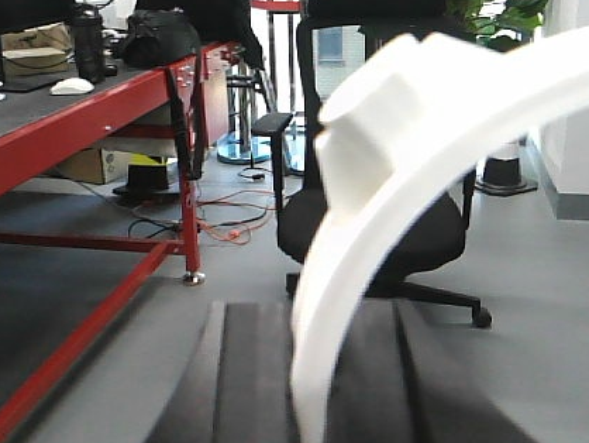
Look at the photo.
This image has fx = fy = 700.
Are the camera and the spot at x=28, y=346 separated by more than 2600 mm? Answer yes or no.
No.
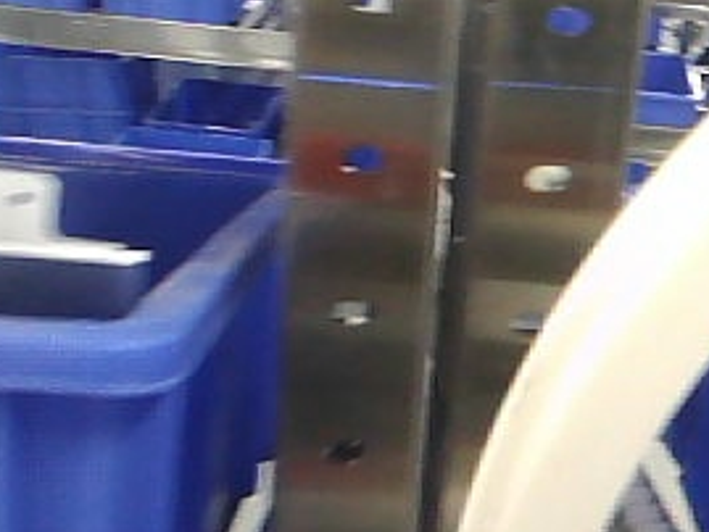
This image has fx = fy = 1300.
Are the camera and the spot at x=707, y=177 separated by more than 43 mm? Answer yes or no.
Yes.
